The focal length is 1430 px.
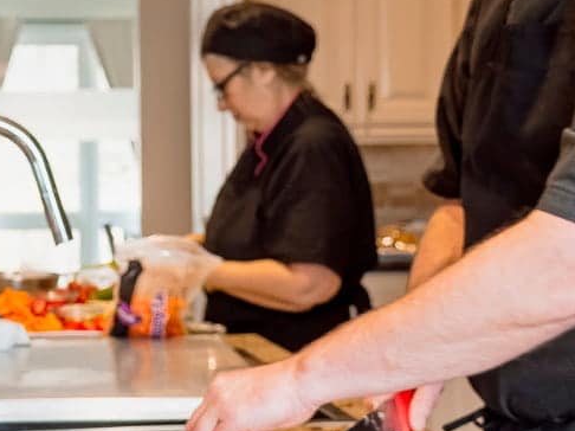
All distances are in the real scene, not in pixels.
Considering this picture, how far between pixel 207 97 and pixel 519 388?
13.8 ft

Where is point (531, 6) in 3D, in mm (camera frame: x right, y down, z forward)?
(282, -241, 1635)

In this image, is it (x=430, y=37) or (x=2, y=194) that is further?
(x=2, y=194)

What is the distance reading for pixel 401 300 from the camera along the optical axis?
1.37 metres

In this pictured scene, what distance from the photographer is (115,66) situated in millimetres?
9650

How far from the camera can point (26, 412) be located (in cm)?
199

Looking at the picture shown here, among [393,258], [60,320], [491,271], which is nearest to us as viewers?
[491,271]

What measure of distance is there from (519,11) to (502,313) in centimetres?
49

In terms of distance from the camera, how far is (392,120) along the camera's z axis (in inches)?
219

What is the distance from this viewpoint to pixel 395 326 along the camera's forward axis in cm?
131

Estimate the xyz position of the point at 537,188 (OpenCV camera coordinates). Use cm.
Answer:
(29, -3, 164)

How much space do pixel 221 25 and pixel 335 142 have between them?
1.32 feet

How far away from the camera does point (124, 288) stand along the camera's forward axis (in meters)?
2.89

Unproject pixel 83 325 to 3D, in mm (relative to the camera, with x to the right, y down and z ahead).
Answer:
(-402, 215, 2899)

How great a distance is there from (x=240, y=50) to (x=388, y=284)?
182cm

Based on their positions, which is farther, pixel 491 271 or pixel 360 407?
pixel 360 407

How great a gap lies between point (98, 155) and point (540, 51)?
7.97m

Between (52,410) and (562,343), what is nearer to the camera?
(562,343)

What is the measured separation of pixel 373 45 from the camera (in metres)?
5.56

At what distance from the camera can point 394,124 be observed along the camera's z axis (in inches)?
219

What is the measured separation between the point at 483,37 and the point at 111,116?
7.92 meters

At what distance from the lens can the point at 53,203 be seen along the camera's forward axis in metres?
1.84

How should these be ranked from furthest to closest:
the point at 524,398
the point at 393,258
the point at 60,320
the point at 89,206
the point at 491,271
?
the point at 89,206 → the point at 393,258 → the point at 60,320 → the point at 524,398 → the point at 491,271
